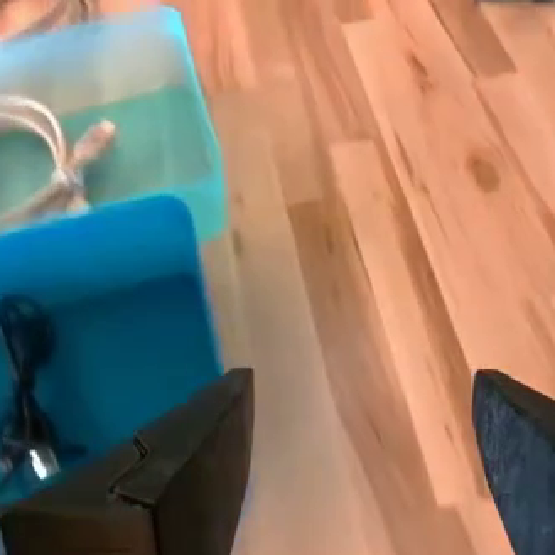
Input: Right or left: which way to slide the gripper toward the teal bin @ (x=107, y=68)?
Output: Left
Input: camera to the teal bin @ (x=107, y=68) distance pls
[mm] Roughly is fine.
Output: 448 mm
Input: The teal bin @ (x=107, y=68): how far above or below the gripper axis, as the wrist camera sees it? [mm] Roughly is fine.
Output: Up 88 mm
